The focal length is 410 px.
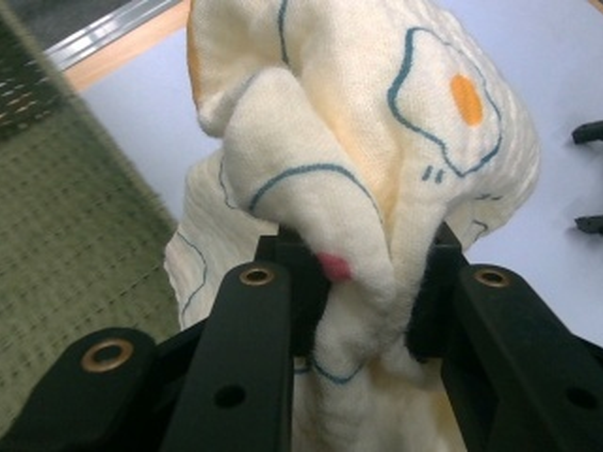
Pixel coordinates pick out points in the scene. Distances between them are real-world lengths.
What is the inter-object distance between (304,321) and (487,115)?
61 millimetres

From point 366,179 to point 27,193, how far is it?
0.364 metres

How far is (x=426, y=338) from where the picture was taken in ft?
0.290

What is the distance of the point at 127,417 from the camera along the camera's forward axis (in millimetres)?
53

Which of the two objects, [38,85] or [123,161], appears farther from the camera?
[38,85]

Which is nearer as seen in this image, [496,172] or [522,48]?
[496,172]

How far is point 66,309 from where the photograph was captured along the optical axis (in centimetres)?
32.9

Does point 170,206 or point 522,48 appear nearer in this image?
point 170,206

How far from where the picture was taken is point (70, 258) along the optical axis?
34.0 cm

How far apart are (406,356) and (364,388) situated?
0.012 metres

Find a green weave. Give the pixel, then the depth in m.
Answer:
(27, 247), 0.342 m

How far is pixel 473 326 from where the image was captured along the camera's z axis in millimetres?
69

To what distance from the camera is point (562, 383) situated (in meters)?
0.052

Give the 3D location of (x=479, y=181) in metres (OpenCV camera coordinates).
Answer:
(0.041, -0.010, 0.093)

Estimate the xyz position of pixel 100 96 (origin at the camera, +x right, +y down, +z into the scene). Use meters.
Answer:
(-0.184, -0.119, 0.386)

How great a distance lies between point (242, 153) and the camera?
8.8 centimetres

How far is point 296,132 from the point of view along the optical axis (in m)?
0.084
